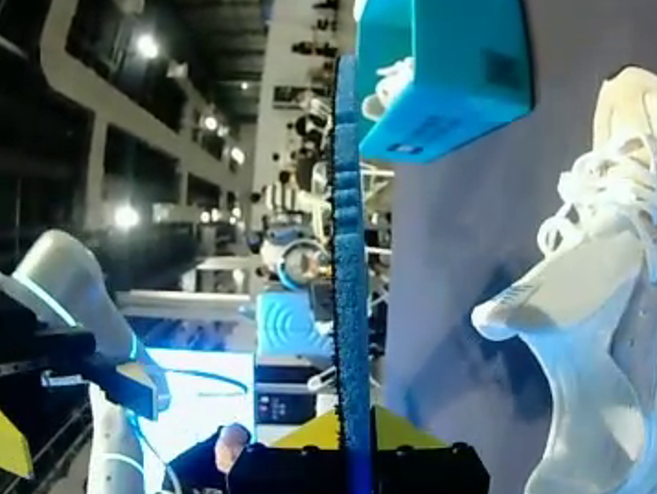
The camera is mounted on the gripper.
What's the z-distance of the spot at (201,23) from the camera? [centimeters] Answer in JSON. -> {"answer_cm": 695.1}
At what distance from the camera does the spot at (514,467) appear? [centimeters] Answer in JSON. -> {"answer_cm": 35.3}
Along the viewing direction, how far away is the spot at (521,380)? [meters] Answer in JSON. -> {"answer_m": 0.368}
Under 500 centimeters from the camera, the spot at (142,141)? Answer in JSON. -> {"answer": false}
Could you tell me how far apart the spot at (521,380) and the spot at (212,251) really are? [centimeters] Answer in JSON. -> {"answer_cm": 746.0}
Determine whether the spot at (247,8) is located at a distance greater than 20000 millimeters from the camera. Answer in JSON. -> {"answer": false}
